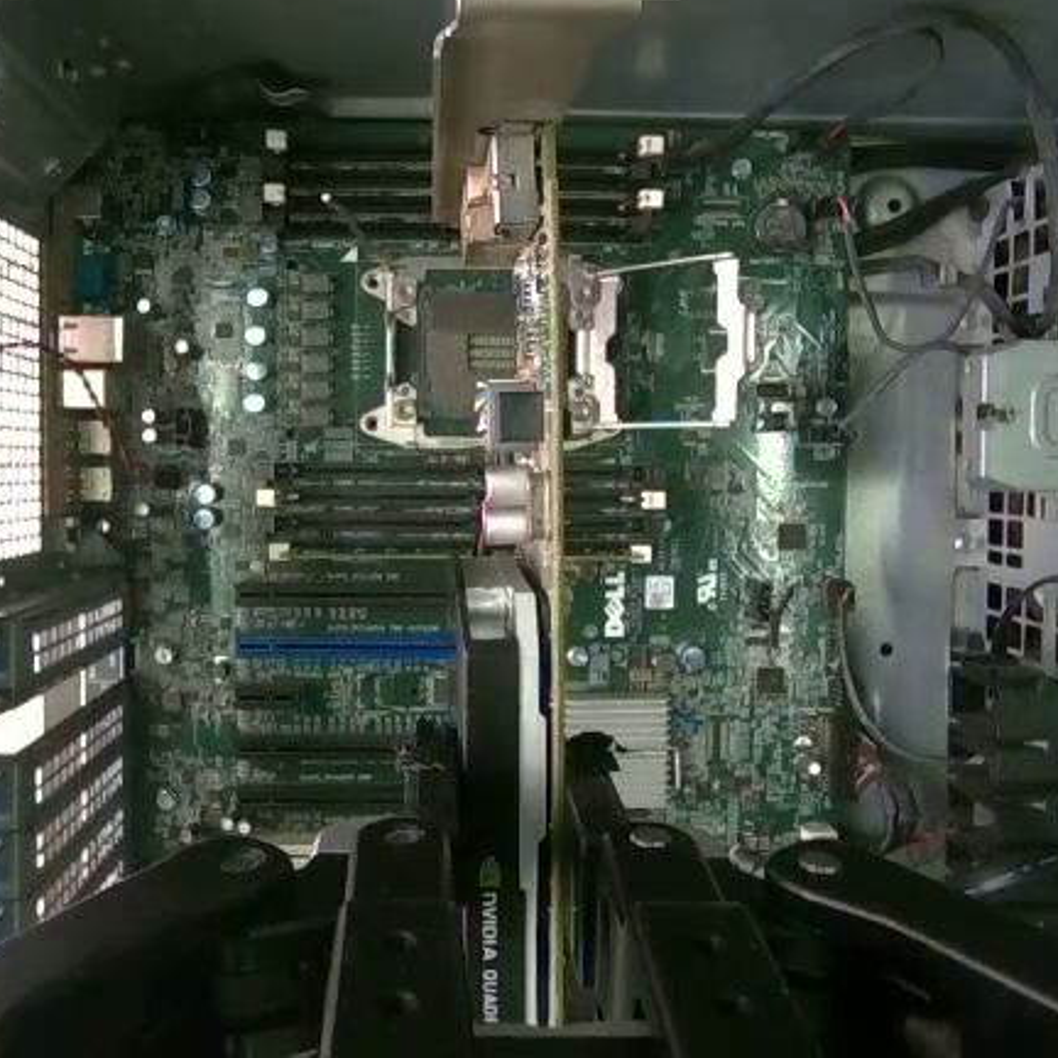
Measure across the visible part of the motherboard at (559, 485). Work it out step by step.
Actual span ≈ 30.1 cm
Edges: (76, 493), (842, 481)
Span in the image = sqrt((842 - 76)^2 + (493 - 481)^2) = 766 px
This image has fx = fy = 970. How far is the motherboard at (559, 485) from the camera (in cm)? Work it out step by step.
Distance = focal length * actual span / span in the image = 970 * 30.1 / 766 = 38.1 cm
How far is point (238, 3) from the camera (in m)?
0.28
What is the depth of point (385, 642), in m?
0.38
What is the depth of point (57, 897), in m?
0.31
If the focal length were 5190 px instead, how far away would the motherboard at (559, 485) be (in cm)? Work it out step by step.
Distance = focal length * actual span / span in the image = 5190 * 30.1 / 766 = 203.9 cm
